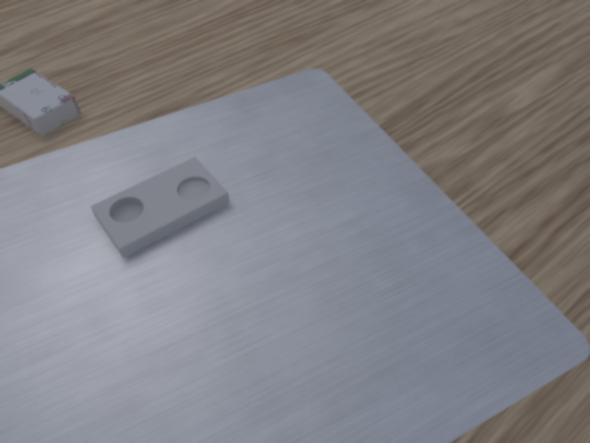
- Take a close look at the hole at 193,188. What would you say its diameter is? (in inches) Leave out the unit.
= 0.8
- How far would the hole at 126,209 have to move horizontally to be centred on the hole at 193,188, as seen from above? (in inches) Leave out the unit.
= 1.7
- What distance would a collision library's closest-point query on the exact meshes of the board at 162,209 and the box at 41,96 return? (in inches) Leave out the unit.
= 3.7
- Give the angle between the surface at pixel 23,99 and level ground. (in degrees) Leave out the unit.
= 0
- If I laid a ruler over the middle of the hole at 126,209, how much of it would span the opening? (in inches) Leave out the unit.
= 0.8
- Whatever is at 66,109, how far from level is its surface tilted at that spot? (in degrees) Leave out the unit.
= 90
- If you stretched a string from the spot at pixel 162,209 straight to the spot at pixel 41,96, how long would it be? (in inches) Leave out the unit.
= 5.9
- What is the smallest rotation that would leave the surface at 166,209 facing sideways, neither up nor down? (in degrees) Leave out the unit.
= 90
